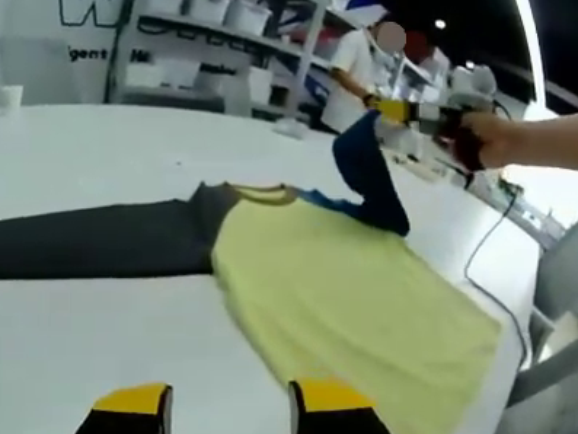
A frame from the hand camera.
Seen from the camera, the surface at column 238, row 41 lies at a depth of 262.7 centimetres.
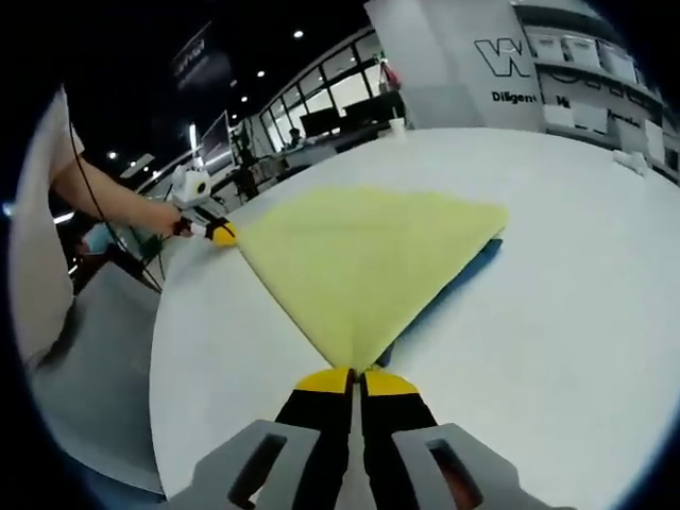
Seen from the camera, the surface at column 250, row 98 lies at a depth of 387.8 centimetres.
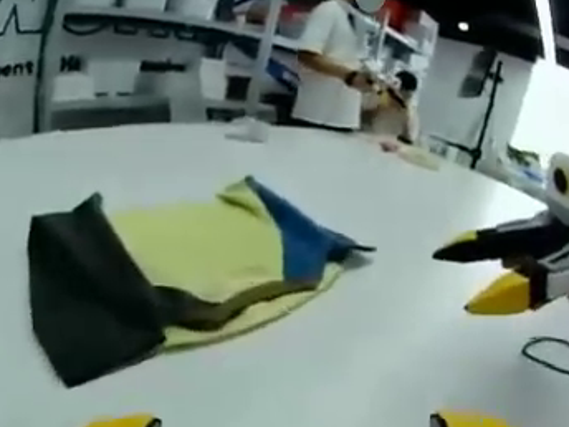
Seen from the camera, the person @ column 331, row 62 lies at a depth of 134.2 centimetres.
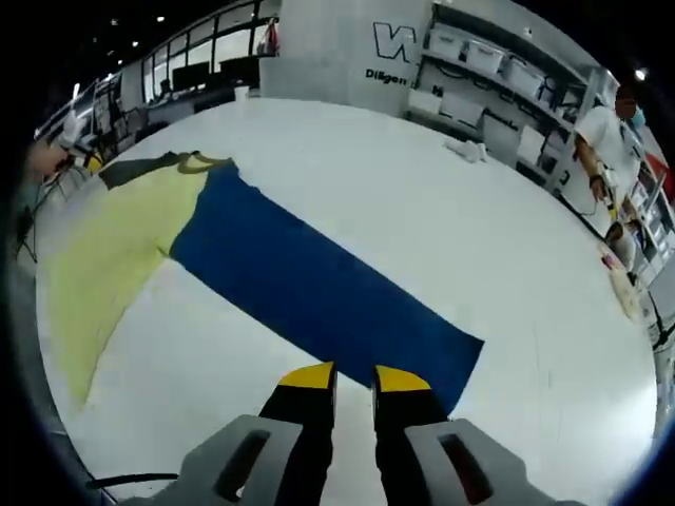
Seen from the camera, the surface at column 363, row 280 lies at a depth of 20.6 centimetres.
